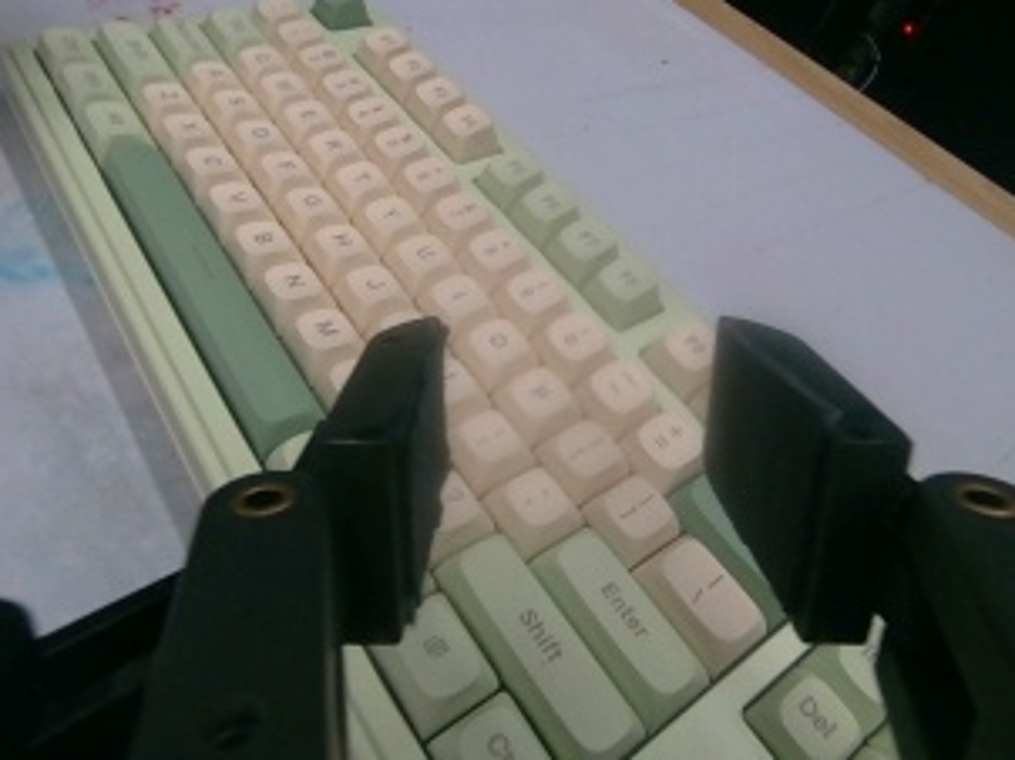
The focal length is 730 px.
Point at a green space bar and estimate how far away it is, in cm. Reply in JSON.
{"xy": [260, 381], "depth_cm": 17.2}
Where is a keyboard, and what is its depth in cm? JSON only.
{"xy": [304, 196], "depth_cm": 21.7}
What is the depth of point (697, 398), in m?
0.20
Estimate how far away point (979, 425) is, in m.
0.27
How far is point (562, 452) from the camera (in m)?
0.18
